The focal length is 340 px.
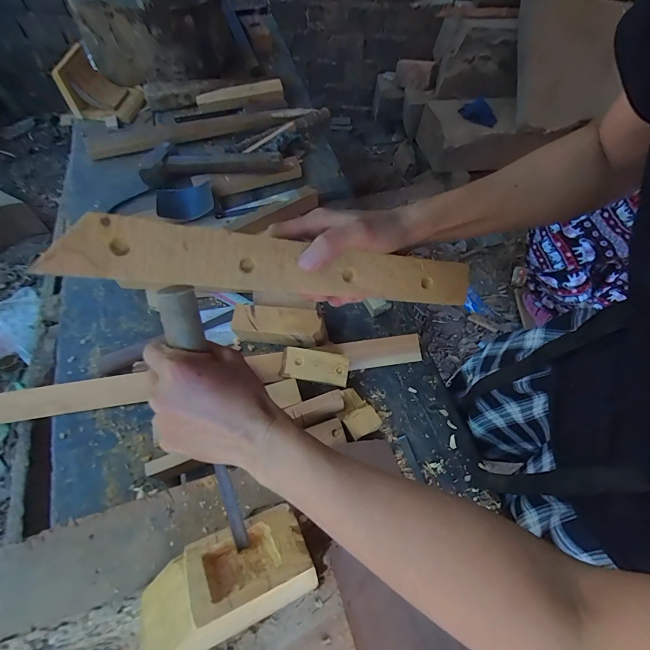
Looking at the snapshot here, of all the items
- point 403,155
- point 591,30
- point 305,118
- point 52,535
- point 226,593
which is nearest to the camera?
point 226,593

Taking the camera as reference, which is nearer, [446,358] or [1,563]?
[1,563]

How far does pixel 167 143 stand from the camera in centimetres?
82.2

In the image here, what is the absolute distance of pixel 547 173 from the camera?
1.031 ft

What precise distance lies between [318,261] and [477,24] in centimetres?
162.5

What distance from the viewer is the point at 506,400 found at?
1.551 feet

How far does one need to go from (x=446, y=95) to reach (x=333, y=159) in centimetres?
86.6

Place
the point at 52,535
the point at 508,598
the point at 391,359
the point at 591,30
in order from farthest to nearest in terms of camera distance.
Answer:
the point at 591,30
the point at 391,359
the point at 52,535
the point at 508,598

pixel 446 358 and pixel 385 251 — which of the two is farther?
pixel 446 358

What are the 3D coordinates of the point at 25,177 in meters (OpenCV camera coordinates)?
(-1.438, -0.706, 1.630)

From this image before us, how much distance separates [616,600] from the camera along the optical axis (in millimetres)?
157

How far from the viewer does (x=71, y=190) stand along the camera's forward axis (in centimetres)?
80.6

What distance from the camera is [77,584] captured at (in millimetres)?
313

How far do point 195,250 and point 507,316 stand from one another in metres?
1.409

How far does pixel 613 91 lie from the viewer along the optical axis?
3.983 feet

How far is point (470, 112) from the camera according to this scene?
4.413 feet

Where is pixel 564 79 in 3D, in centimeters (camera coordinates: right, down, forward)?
(89.2, -91.4, 126.3)

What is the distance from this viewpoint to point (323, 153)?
2.946 ft

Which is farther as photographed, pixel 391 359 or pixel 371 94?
pixel 371 94

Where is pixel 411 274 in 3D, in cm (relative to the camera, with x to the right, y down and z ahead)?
(8.3, -4.8, 32.6)

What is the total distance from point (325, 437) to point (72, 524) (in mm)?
299

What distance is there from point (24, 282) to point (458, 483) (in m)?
1.605

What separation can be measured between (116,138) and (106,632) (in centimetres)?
96.2
